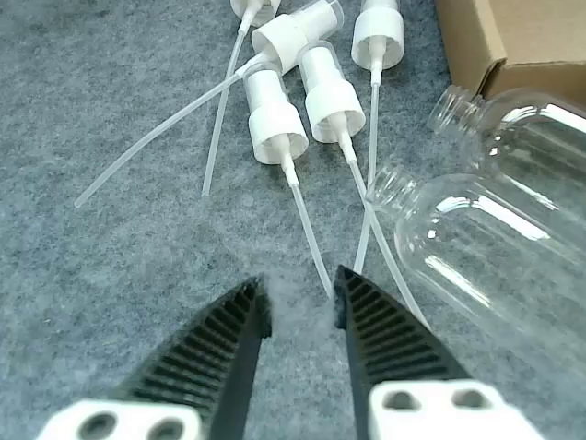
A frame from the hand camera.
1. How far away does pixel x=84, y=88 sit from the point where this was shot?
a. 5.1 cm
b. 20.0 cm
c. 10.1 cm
b
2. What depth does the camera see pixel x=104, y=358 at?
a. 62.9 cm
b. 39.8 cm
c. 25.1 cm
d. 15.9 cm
d
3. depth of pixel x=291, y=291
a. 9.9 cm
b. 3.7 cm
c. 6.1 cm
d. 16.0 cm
d
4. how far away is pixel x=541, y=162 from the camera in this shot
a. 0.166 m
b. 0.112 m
a
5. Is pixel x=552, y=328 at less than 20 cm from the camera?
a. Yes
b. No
a
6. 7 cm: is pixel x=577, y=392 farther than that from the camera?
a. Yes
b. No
a
